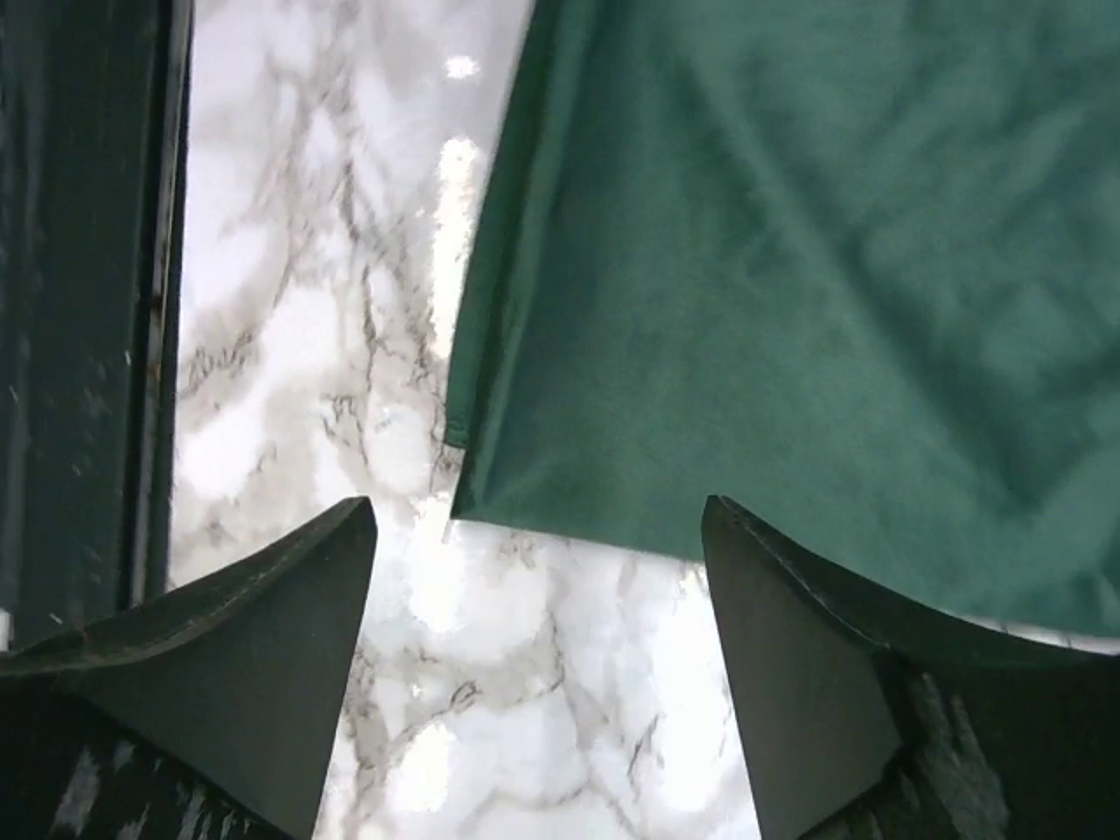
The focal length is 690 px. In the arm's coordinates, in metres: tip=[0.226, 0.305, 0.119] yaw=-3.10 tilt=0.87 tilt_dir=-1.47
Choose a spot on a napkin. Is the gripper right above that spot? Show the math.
Napkin: at (788, 263)
Going straight down, the gripper lands at: (568, 475)
Error right in the image ≈ 0.080 m
Error up in the image ≈ 0.076 m
Image right, in the arm's axes = (cos(yaw), sin(yaw)) = (cos(-3.10), sin(-3.10)) = (-0.999, -0.042)
Image up, in the arm's axes = (-sin(yaw), cos(yaw)) = (0.042, -0.999)
Move = error right × image right + error up × image up = 0.080 × (-0.999, -0.042) + 0.076 × (0.042, -0.999) = (-0.077, -0.079) m
Target = tip + move = (0.226, 0.305) + (-0.077, -0.079) = (0.149, 0.226) m
Length of the move = √((-0.077)² + (-0.079)²) = 0.110 m
Lined up (within 0.02 m)? 0.110 ≥ 0.02, so no
